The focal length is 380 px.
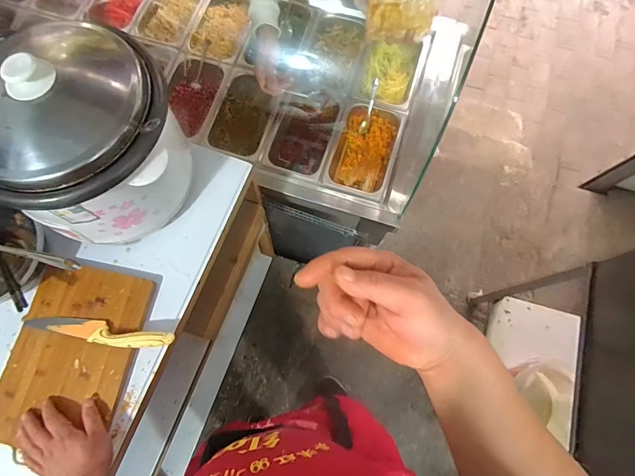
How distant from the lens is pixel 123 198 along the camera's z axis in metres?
0.54

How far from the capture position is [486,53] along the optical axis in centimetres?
228.6

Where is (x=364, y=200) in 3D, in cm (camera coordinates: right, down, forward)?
(11.8, -9.7, 98.8)

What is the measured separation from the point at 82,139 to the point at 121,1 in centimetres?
98.6

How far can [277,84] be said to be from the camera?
97.4 cm

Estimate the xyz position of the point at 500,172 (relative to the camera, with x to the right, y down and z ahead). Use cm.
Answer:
(80.3, -28.9, 173.7)

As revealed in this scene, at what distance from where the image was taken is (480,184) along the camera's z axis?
1.70 m

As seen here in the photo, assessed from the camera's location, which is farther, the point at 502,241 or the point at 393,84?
the point at 502,241

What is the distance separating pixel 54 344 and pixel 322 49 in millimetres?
984

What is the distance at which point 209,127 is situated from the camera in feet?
3.38

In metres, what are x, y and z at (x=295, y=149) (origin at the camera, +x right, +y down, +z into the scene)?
(-0.064, -0.247, 1.070)

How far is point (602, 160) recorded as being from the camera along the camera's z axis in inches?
88.54

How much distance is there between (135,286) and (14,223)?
0.27 metres

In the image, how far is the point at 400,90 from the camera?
3.571ft

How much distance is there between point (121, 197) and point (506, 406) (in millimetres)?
523

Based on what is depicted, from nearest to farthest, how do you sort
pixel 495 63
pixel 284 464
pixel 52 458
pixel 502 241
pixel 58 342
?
pixel 284 464
pixel 52 458
pixel 58 342
pixel 502 241
pixel 495 63

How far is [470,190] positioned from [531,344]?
662 mm

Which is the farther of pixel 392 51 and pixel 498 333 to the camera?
pixel 498 333

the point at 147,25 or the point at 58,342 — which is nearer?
the point at 58,342

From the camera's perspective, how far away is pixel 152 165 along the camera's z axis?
531 millimetres

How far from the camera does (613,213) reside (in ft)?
5.49

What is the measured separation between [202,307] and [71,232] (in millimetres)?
295

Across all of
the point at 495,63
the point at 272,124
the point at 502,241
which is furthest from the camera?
the point at 495,63
